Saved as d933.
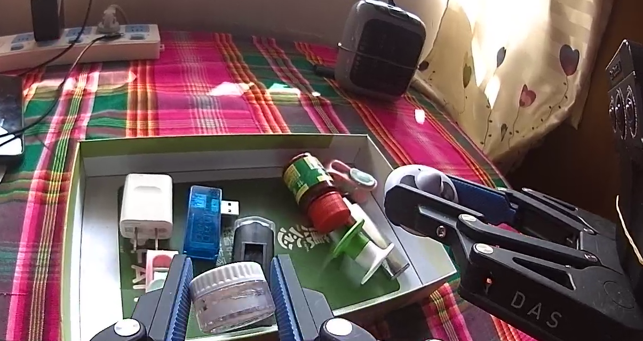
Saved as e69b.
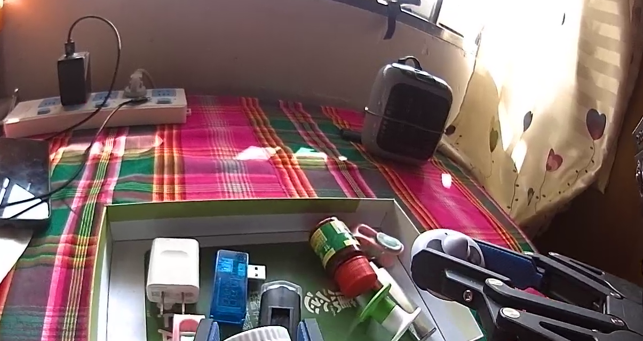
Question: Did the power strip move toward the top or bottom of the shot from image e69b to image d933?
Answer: Top

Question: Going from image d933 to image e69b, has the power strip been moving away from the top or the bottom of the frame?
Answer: The top

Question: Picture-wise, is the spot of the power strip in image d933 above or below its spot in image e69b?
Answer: Above

